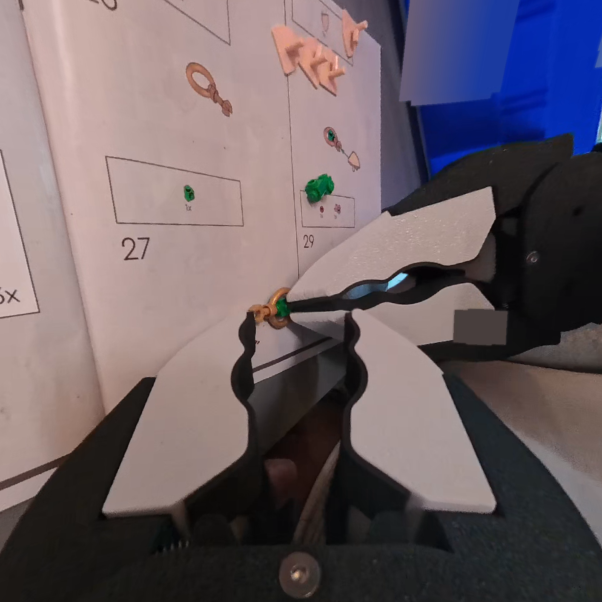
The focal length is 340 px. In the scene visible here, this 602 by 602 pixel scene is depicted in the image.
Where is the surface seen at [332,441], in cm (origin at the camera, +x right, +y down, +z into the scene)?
(1.9, 8.7, 20.2)

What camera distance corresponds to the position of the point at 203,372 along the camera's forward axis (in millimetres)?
94

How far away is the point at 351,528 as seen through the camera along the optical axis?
0.15 m

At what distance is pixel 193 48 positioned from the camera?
0.408ft

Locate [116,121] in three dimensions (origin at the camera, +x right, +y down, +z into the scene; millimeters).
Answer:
(-53, -50, 104)

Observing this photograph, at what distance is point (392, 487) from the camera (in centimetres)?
6.2

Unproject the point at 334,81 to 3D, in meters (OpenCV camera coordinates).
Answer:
(0.017, -0.113, 0.193)

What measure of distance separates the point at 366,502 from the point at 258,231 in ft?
0.38

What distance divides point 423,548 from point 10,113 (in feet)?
0.41

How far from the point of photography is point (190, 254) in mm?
125

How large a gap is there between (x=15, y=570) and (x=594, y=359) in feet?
0.82

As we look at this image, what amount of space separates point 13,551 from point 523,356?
0.27 metres

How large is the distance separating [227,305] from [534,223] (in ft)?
0.42

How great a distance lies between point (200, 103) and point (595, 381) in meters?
0.23

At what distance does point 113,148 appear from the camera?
103mm

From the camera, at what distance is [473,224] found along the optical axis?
14.3 centimetres

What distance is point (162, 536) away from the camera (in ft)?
0.18

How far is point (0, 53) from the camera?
0.08m
